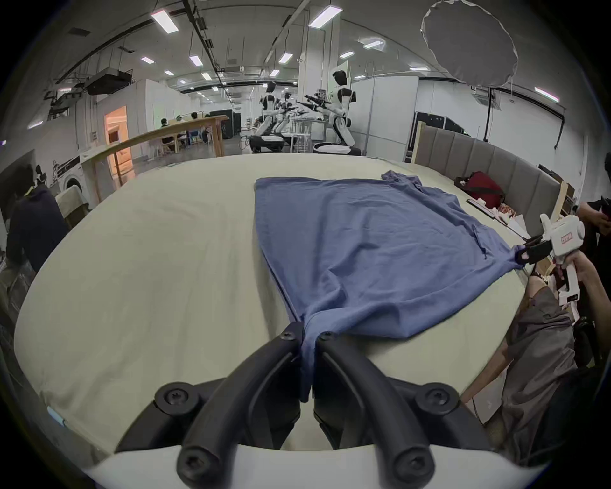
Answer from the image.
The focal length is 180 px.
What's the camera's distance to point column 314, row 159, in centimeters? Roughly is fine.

83 centimeters

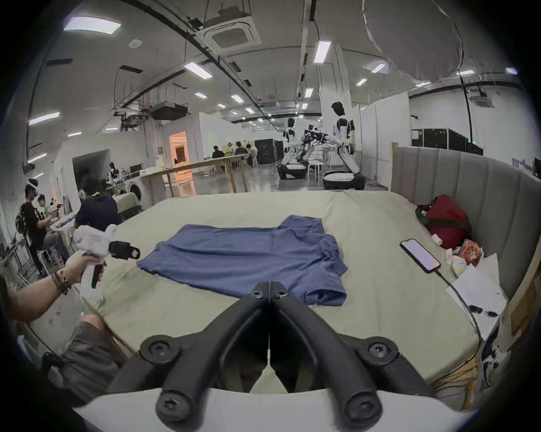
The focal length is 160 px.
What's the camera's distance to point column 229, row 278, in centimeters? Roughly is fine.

38 centimeters

